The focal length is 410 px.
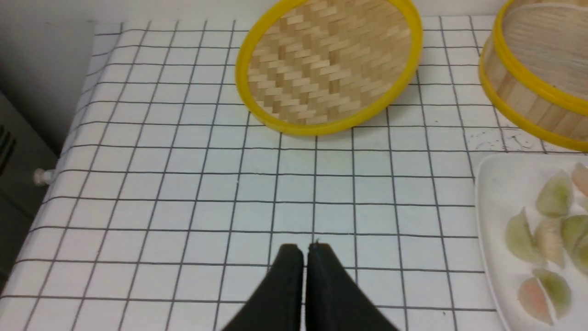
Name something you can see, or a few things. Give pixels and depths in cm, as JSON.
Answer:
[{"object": "plate", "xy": [494, 183], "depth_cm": 48.7}]

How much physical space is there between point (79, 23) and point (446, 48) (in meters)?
0.60

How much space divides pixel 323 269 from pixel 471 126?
0.51 metres

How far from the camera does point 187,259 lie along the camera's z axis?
463mm

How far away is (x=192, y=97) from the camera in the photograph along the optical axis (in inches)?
23.87

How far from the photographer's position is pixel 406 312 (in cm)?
42.1

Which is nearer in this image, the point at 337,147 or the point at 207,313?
the point at 207,313

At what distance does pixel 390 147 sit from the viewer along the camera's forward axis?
53.9 cm

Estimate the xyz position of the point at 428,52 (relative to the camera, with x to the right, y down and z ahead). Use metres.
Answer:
(0.202, -0.180, 0.634)

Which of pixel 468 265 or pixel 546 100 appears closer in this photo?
pixel 468 265

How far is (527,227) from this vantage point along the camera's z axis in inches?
17.71

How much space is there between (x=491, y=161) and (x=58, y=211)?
0.52 m

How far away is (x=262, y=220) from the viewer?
487 mm

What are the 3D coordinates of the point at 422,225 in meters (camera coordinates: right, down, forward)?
(0.144, 0.062, 0.475)

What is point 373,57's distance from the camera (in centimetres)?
57.1

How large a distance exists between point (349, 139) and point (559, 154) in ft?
0.85

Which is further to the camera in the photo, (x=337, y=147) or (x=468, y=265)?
(x=337, y=147)

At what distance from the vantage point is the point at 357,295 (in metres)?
0.09
